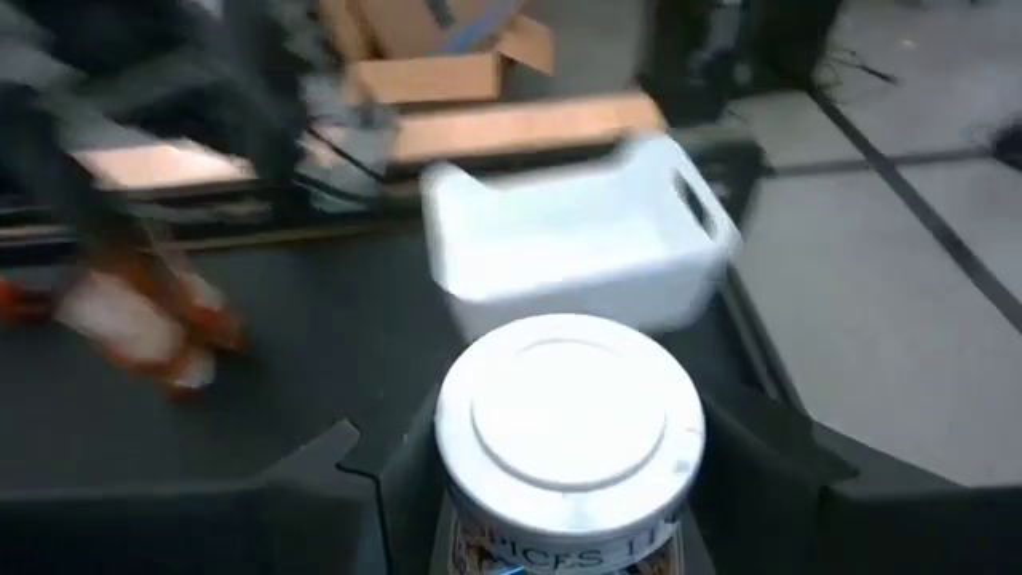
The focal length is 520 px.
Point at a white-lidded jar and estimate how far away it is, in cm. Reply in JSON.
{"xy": [569, 416], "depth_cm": 8.3}
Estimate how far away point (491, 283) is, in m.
0.44
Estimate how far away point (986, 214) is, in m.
1.63
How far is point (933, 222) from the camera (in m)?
1.63
